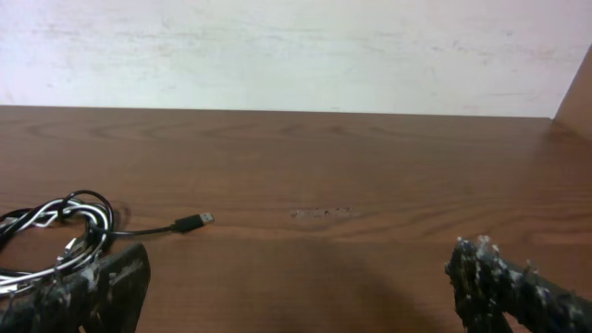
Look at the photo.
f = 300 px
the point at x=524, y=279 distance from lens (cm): 7.0
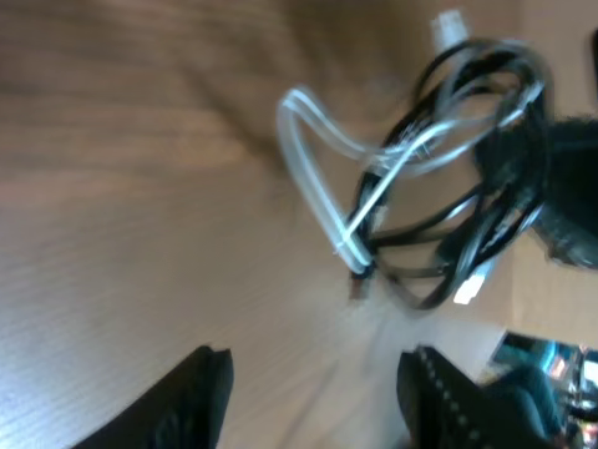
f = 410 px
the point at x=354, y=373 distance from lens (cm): 37.0
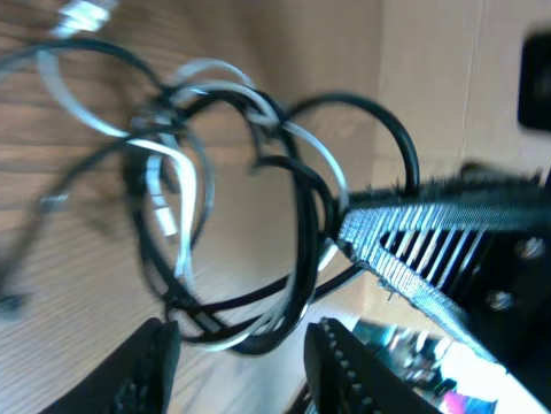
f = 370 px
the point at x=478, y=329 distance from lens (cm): 14.1
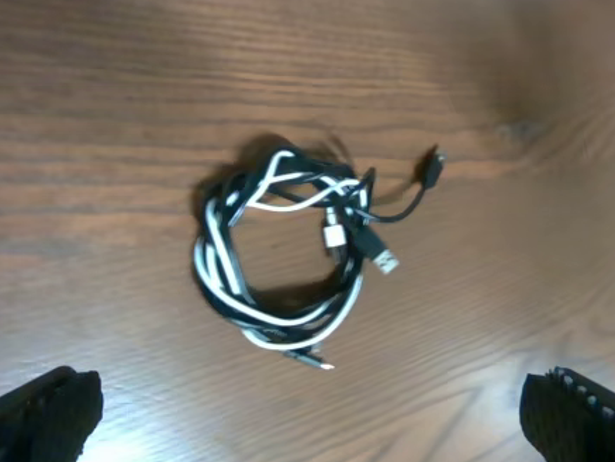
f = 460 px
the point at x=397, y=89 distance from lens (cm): 35.7
